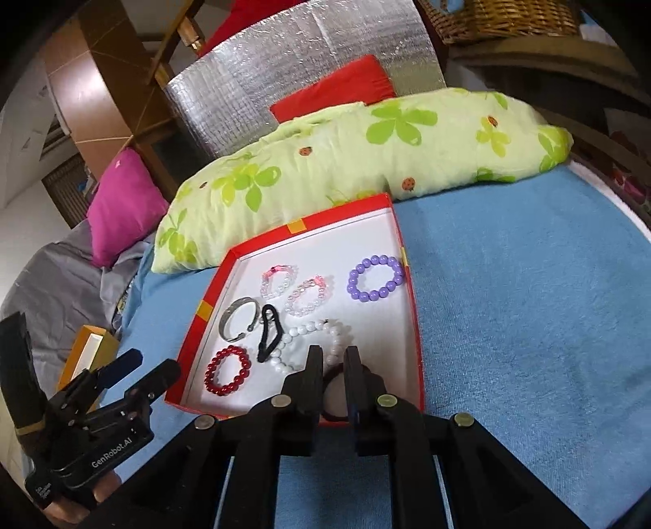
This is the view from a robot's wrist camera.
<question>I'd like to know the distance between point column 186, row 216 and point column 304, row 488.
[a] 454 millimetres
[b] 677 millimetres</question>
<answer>a</answer>
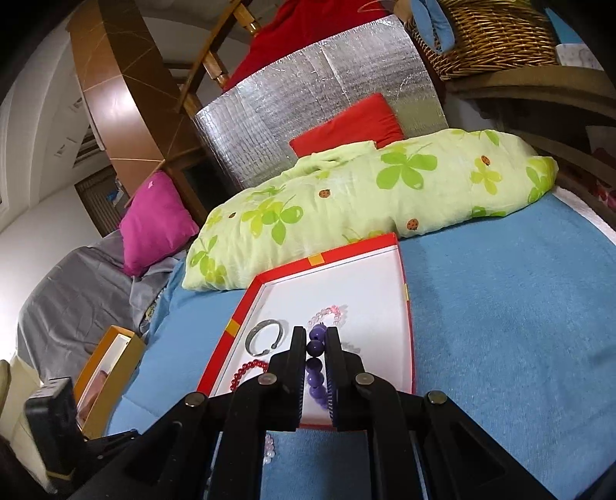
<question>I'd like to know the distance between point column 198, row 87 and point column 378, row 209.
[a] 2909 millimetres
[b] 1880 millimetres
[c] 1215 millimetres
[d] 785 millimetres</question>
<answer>c</answer>
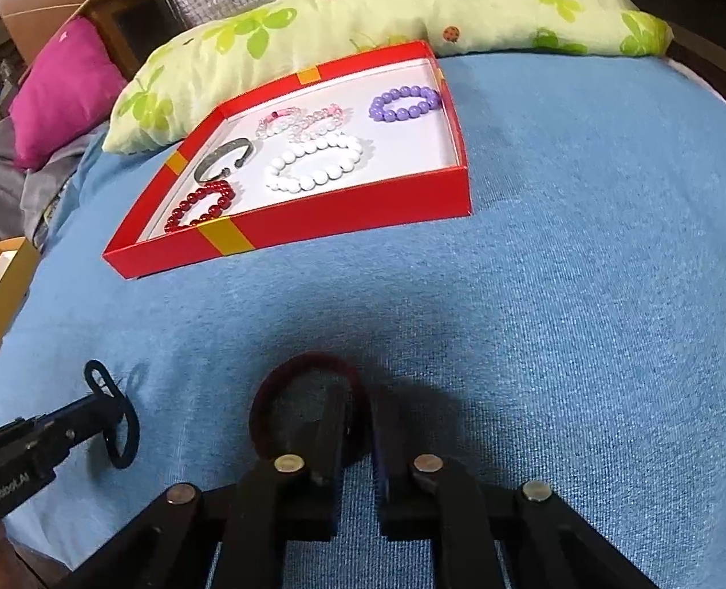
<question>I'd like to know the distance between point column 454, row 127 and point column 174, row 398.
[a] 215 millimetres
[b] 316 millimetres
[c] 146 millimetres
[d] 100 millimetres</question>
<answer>a</answer>
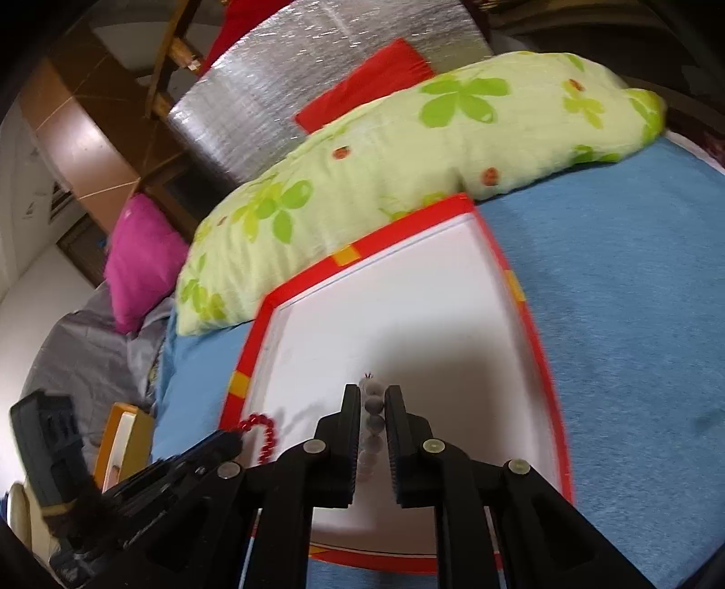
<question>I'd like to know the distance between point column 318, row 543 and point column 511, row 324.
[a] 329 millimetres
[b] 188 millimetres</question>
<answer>b</answer>
